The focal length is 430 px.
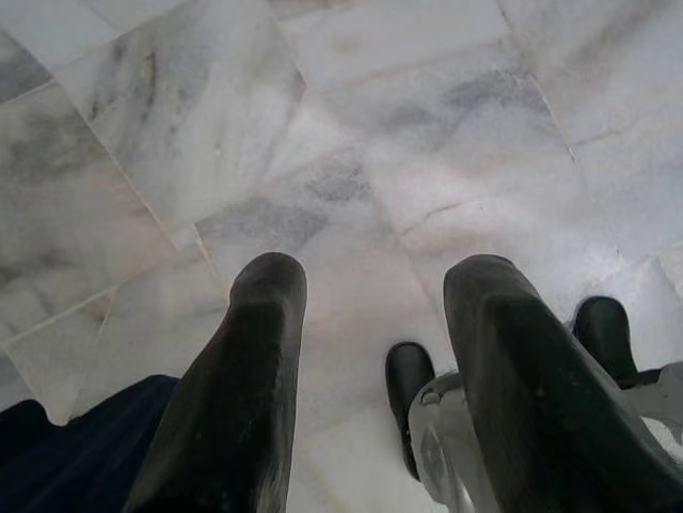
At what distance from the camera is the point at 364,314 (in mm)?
621

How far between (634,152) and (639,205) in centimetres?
7.9

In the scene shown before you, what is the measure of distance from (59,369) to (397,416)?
51.0 cm

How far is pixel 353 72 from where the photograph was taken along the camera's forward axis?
2.081 ft

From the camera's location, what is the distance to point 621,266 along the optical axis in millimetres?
623

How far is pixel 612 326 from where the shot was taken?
23.47 inches

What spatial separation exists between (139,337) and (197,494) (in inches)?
25.60

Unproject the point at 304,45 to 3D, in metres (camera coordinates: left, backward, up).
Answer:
(0.058, -0.639, 0.316)

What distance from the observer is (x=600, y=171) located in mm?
629

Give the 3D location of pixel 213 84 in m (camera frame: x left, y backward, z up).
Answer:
(0.195, -0.645, 0.260)

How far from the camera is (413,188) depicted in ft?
2.050

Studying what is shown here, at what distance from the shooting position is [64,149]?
2.158 ft

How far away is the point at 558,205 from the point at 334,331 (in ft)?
1.226

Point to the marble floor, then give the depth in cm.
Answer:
[406,159], 62.7 cm

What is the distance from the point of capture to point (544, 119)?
63.4cm
